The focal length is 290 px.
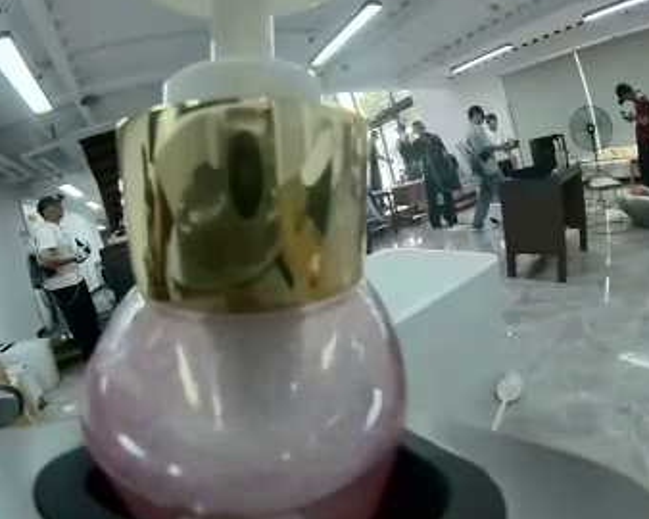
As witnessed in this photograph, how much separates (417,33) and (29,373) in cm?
588.2

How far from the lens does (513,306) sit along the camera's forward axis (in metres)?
1.75

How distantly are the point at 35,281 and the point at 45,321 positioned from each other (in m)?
1.02

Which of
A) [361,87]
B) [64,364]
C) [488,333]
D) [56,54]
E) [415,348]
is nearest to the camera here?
[415,348]

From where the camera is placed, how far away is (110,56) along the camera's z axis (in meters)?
1.89

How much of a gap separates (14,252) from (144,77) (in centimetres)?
288.3

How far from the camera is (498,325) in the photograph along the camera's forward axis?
1161 millimetres

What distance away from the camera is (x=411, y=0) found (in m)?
2.57

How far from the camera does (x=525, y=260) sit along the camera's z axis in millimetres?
2374

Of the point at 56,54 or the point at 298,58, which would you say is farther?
the point at 298,58

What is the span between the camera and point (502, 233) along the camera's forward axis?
3.42m

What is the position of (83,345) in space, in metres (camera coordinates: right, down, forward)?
(-2.354, 0.876, 2.192)

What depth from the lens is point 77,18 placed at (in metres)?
1.27

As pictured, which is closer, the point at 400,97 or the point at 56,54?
the point at 56,54

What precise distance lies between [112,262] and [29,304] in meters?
1.39

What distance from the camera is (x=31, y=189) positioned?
319.3 cm

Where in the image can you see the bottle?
(248, 402)

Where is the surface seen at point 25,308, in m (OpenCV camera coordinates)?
(-3.733, 0.655, 2.465)
